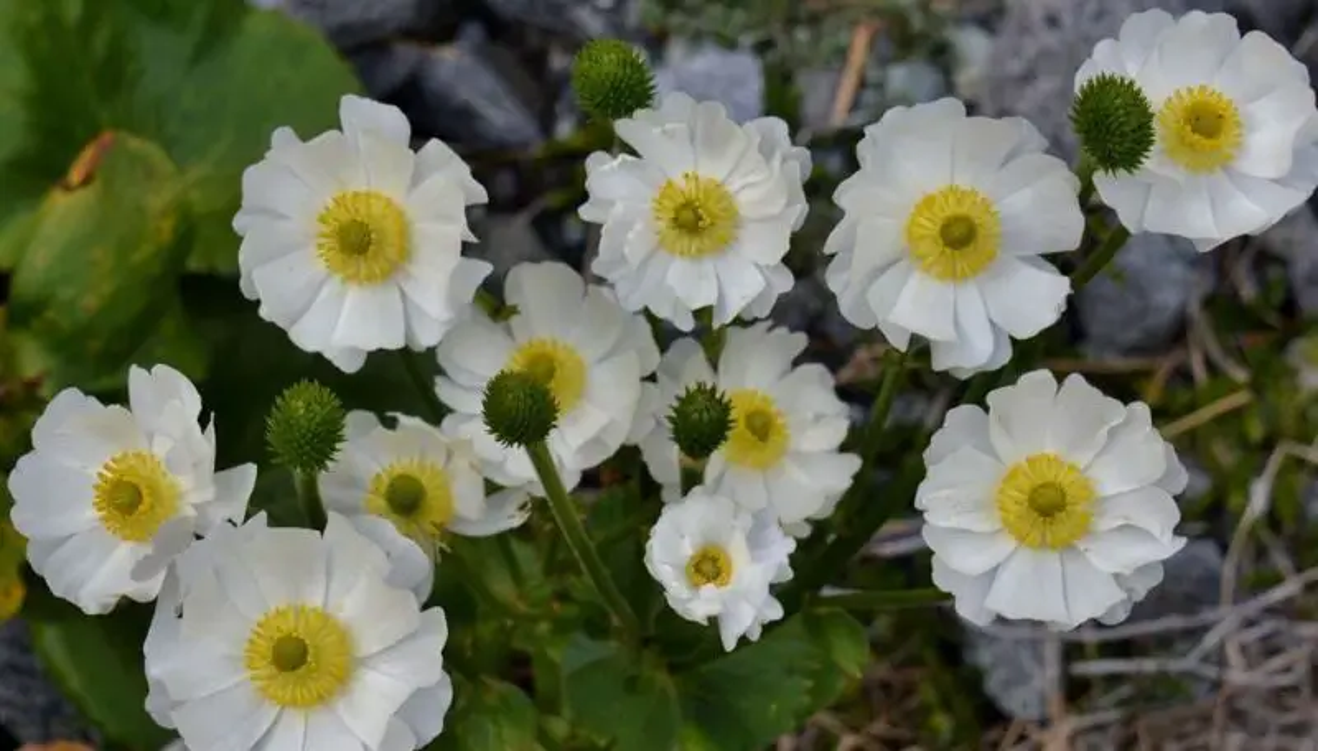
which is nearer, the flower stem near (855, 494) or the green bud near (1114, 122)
green bud
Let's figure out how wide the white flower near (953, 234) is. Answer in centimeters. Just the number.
5.1
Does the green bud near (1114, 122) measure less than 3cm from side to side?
Yep.
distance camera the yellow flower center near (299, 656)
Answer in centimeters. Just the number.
43.4
